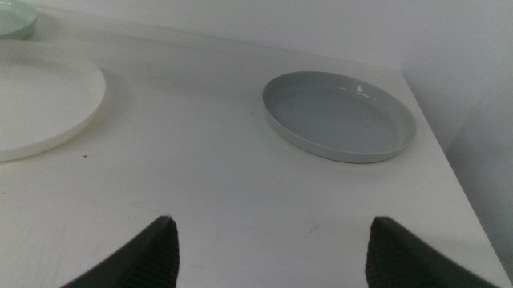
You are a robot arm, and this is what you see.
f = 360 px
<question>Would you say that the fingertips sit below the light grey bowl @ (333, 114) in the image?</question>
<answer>Yes.</answer>
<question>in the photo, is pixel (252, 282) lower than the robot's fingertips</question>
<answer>Yes.</answer>
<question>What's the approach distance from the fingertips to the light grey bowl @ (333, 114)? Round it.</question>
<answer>34cm.</answer>
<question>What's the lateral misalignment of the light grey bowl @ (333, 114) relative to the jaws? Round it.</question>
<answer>9cm right.</answer>
